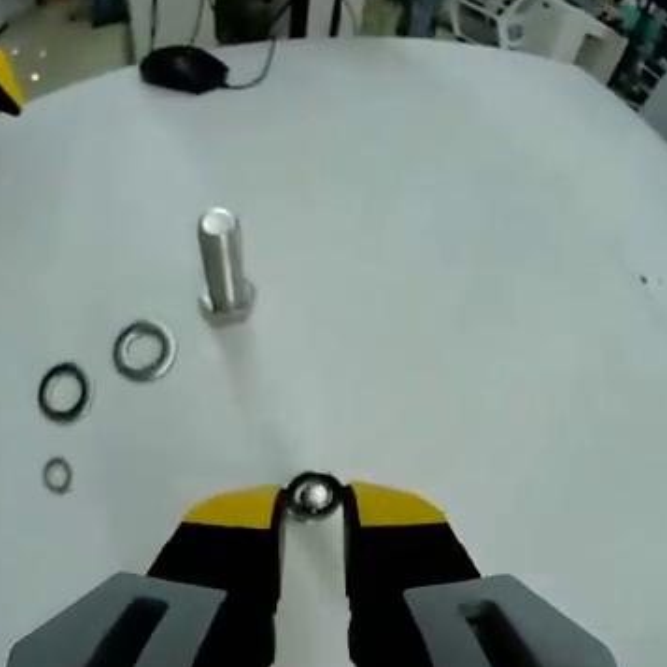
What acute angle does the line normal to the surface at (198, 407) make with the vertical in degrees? 0 deg.
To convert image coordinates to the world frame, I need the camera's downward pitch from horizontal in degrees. 60 deg.
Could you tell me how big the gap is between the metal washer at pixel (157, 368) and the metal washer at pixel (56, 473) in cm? 5.9cm.
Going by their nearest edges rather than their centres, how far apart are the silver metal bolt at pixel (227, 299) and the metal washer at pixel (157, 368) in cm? 2.3cm.
